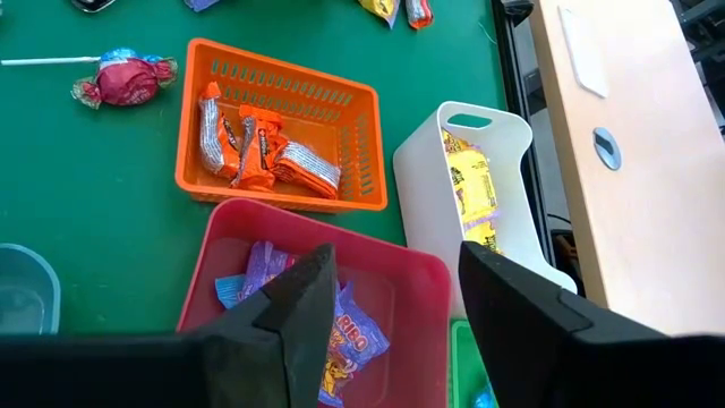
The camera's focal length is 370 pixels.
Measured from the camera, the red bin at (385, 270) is 0.320 meters away.
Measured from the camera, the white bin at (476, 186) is 0.356 meters away.
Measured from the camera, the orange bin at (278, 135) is 0.308 meters away.
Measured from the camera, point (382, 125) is 0.393 meters away.
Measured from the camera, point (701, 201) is 0.737 meters away.
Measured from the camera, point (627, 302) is 0.489 meters away.
